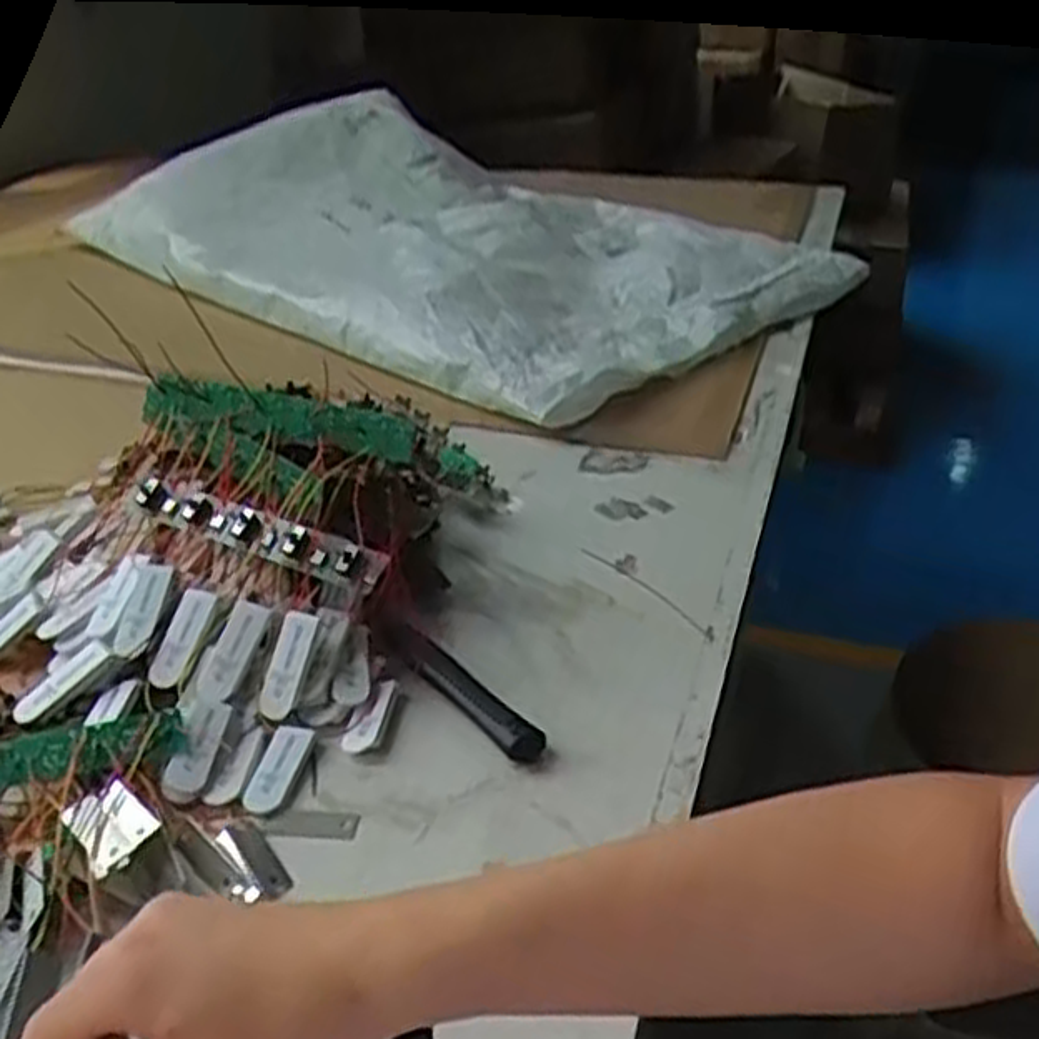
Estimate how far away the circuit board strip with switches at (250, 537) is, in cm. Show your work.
Edges: (136, 491), (382, 577)
Physical size ≈ 15.0 cm
Apparent size = √((382 - 136)² + (577 - 491)²) = 261 px
Focal length ≈ 1110 px
Depth = focal length · physical size / apparent size = 1110 · 15.0 / 261 = 63.8 cm
